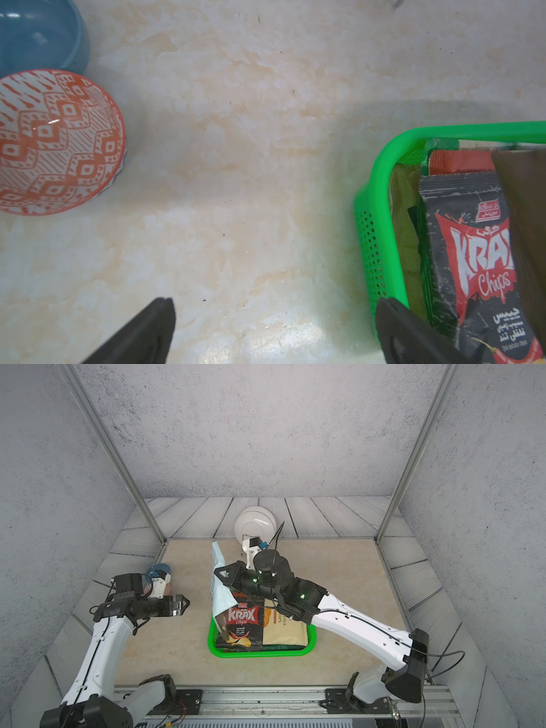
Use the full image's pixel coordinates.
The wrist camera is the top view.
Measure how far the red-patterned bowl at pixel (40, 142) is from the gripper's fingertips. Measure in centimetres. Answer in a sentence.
The gap between the jaw tips and the red-patterned bowl at pixel (40, 142) is about 25.0 cm.

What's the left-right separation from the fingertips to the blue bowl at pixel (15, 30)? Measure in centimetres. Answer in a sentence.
The horizontal offset in the image from the tool tip to the blue bowl at pixel (15, 30) is 25.4 cm left.

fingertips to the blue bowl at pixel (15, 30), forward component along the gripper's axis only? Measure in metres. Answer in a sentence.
For the fingertips to be even with the blue bowl at pixel (15, 30), the arm must advance 0.198 m.

